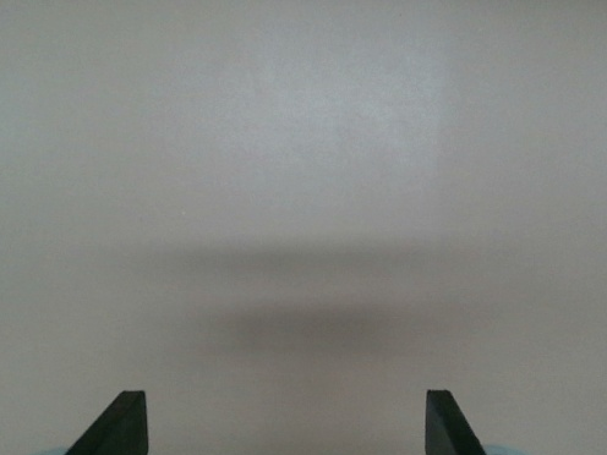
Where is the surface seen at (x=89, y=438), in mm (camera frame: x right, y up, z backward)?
(-55, -54, -123)

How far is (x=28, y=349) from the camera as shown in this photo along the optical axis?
0.540 meters

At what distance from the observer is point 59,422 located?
549 millimetres

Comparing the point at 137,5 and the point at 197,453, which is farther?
the point at 197,453

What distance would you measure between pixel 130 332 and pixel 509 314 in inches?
16.50

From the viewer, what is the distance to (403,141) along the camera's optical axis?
0.496 metres

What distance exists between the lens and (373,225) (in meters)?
0.508

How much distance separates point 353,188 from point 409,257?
3.78 inches

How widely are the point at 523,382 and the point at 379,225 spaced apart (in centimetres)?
23.9

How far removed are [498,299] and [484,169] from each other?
0.467ft

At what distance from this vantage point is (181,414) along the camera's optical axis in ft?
1.776

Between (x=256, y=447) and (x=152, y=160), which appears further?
(x=256, y=447)

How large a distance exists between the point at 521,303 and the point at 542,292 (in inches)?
1.00

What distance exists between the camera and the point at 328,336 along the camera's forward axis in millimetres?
524

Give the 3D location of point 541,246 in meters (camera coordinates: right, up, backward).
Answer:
(0.257, -0.020, -0.503)

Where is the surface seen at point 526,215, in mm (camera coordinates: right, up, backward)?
(240, 12, -500)

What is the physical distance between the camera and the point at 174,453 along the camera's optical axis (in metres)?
0.547

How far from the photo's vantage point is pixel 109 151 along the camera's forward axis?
0.511 m

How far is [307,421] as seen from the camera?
53.6 cm

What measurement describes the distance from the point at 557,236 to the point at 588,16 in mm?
230
